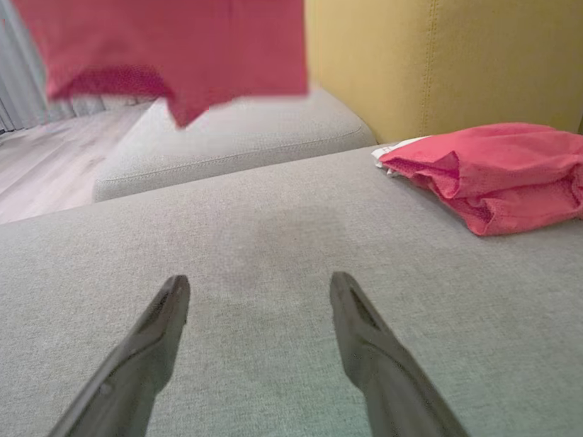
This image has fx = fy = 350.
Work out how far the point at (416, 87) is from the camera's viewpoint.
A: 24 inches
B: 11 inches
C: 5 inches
A
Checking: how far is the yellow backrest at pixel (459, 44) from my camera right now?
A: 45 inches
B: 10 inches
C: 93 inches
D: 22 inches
D
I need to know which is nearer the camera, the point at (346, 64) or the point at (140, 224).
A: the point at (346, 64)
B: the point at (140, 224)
B
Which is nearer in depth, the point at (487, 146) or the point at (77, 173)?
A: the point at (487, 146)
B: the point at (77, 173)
A
